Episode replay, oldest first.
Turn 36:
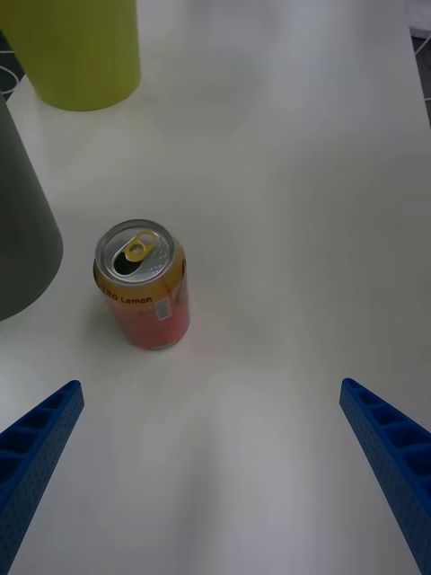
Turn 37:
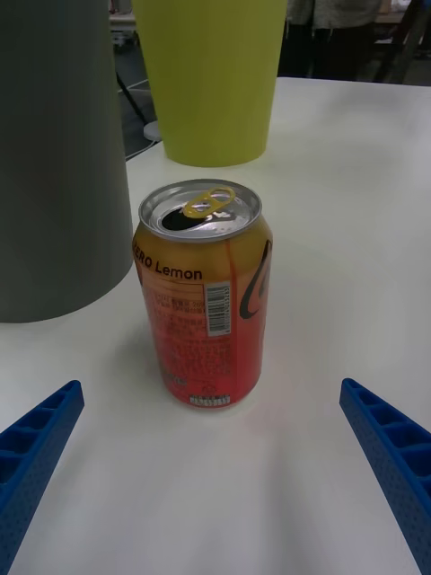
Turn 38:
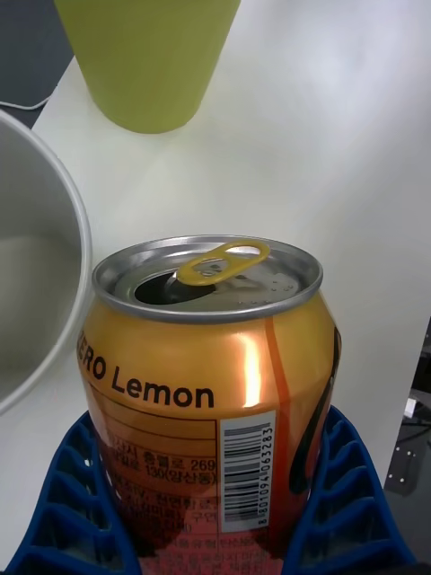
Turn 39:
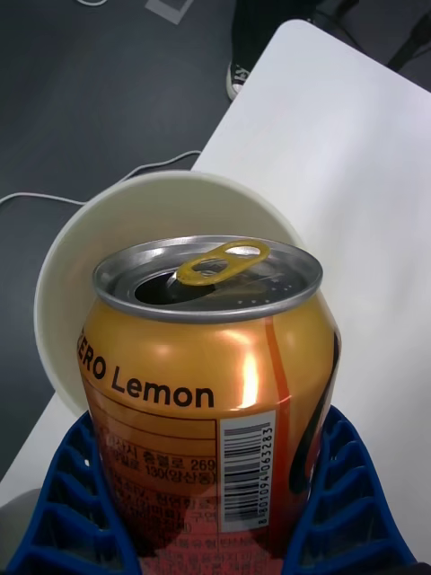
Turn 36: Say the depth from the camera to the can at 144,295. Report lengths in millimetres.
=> The can at 144,295 lies at roughly 238 mm from the camera.
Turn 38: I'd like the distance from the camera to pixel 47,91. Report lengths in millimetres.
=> Pixel 47,91 appears at a camera distance of 1229 mm.
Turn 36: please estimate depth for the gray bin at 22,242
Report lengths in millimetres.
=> Looking through the camera, the gray bin at 22,242 is about 304 mm away.
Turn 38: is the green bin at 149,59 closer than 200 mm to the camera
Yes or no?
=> no
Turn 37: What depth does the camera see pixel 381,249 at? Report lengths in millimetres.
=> Pixel 381,249 has a depth from the camera of 339 mm.
